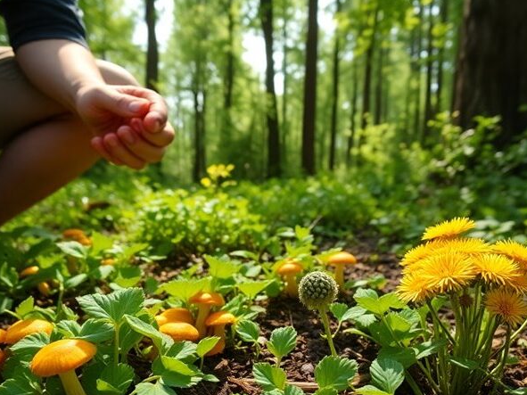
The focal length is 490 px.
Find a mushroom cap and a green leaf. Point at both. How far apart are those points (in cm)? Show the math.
Mushroom cap: at (61, 357), depth: about 30.2 cm
Green leaf: at (112, 304), depth: about 35.2 cm
Offset in the image plane: about 3.0 cm
Depth offset = 35.2 - 30.2 = 5.0 cm
Distance = sqrt(offset in the image plane^2 + depth offset^2) = sqrt(3.0^2 + 5.0^2) = 5.8 cm
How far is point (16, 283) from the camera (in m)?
0.521
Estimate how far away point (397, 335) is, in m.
0.364
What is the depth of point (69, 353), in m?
0.305
